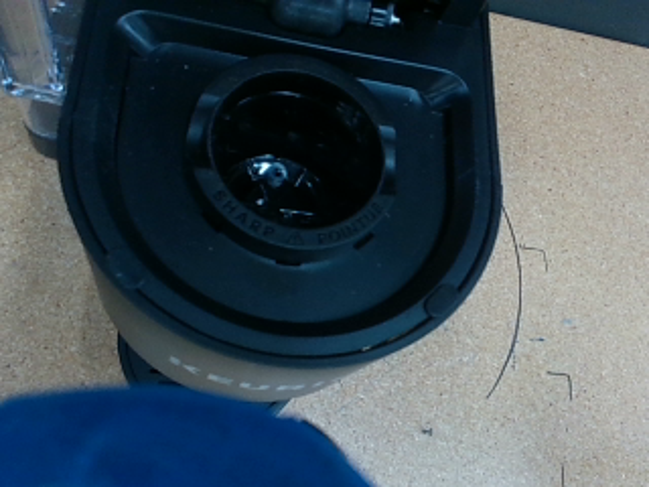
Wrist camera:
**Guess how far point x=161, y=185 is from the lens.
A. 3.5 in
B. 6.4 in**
B.

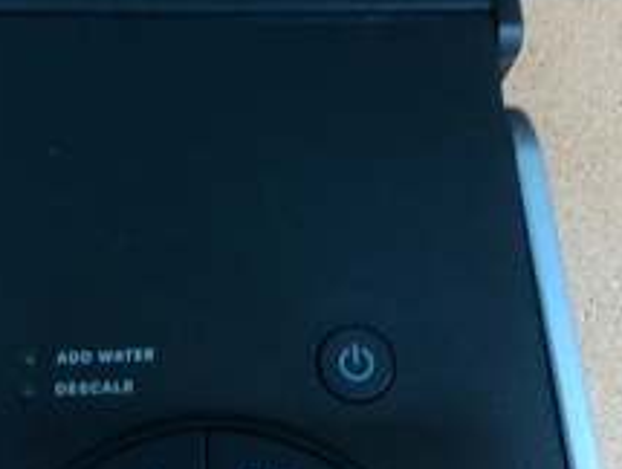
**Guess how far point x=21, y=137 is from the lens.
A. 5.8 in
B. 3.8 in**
A.

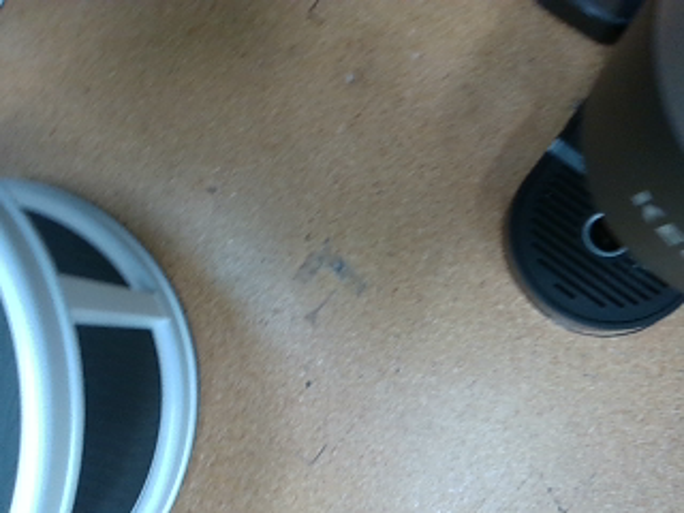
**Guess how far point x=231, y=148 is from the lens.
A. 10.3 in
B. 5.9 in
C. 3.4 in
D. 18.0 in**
D.

